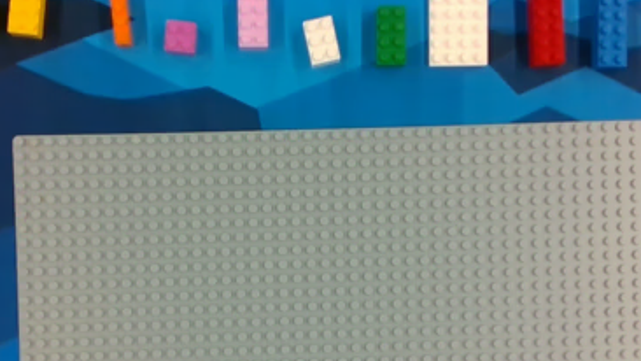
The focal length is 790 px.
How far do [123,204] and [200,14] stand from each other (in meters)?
0.115

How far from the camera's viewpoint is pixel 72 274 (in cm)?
43.7

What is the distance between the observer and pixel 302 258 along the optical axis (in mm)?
445

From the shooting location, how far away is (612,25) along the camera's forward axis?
0.459 meters

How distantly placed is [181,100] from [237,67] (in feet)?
0.121

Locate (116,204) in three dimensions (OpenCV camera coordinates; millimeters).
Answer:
(-115, 13, 441)

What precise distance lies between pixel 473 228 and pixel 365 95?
97mm

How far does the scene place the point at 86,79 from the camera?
0.445 meters

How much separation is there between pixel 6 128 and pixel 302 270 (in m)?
0.184

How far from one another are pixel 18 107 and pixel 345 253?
20.1 cm

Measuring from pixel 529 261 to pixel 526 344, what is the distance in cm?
4.7

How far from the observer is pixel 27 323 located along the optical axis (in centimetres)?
43.4

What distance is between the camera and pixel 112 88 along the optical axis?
1.461 ft

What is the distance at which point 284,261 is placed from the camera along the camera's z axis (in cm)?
44.4

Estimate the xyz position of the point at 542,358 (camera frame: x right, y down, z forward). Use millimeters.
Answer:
(126, 101, 449)

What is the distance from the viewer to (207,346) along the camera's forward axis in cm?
43.8

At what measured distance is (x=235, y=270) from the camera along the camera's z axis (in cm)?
44.2

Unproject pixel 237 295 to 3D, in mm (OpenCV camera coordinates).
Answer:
(-47, 65, 441)
